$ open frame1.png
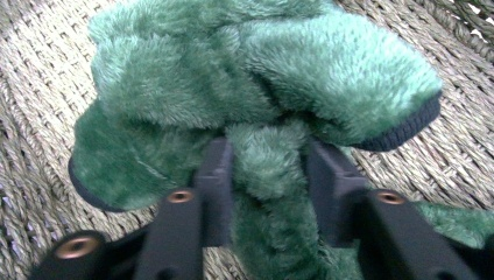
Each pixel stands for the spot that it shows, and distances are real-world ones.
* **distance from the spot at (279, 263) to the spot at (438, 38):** 157 mm
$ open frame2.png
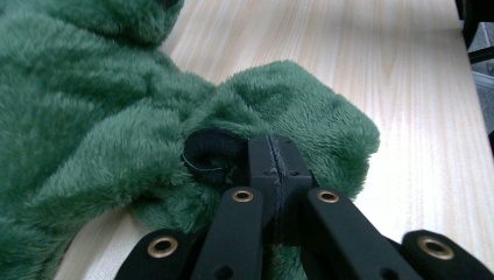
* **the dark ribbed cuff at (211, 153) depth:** 102 mm
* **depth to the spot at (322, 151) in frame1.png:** 86 mm
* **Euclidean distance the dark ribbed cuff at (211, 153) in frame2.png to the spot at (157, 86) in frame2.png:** 43 mm
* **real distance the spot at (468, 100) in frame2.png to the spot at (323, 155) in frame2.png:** 156 mm
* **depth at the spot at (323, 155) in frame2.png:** 103 mm
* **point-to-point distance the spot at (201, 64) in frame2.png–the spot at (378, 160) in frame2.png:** 129 mm
